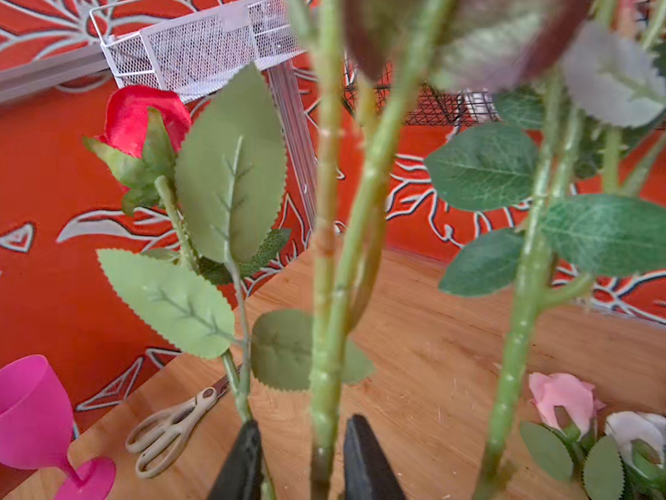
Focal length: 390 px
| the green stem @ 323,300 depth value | 3 in |
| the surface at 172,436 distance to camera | 19 in |
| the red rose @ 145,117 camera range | 8 in |
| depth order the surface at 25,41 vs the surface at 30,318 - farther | the surface at 30,318 |
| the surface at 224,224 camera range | 6 in |
